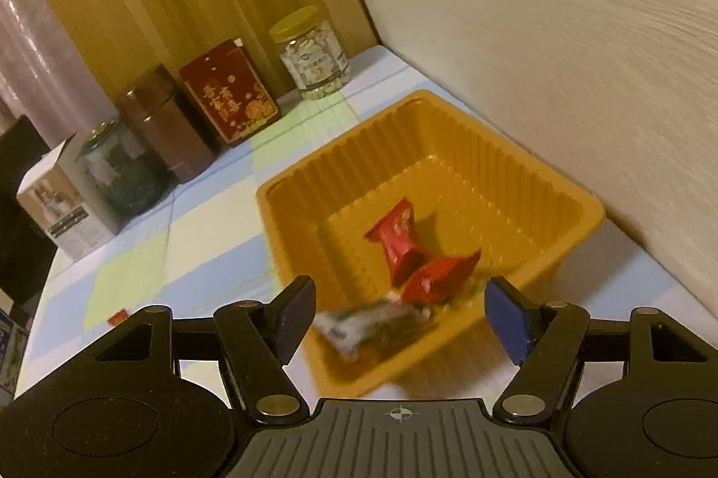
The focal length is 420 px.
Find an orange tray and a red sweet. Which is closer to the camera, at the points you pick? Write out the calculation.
Orange tray: pixel (477, 192), depth ≈ 39.6 cm
Red sweet: pixel (440, 278), depth ≈ 29.1 cm
Compare the depths: 29.1 < 39.6
Closer to the camera: red sweet
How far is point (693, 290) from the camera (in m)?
0.239
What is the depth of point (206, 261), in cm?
48.6
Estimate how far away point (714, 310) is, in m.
0.220
